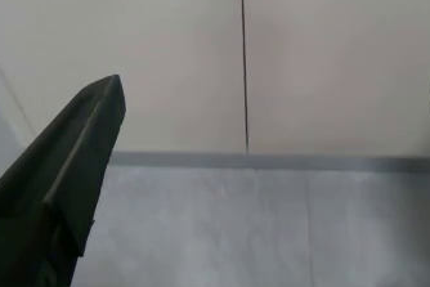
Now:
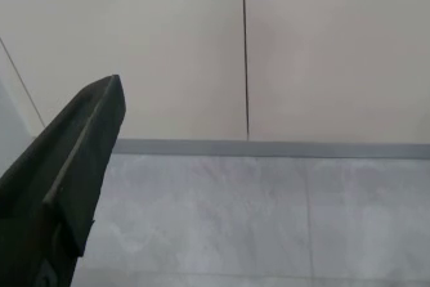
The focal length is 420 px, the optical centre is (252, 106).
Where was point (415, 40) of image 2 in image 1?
[421, 52]
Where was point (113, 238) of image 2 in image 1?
[108, 255]
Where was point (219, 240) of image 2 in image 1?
[218, 256]
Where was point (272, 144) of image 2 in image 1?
[272, 156]
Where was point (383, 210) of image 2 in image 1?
[386, 225]
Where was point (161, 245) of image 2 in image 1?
[158, 261]
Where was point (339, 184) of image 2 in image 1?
[341, 197]
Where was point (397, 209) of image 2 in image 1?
[401, 223]
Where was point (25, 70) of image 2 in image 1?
[15, 81]
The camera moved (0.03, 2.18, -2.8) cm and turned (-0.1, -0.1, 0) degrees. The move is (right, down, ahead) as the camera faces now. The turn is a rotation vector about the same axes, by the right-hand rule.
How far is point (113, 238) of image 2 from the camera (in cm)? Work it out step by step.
Same point in image 1: (108, 255)
Lens distortion: small
With the camera's turn undone = (108, 255) rotated by (0.1, 0.1, 0) degrees = (109, 254)
Parallax in y = 254 - 238 = 16 px
Pixels from centre = 254 - 106 = 148 px
Depth = (focal length * move down - pixels from centre * move ahead) / parallax = (420 * 2.18 - 148 * (-2.8)) / 16 = (915.6 - (-414.4)) / 16 = 1330 / 16 = 83.1 cm
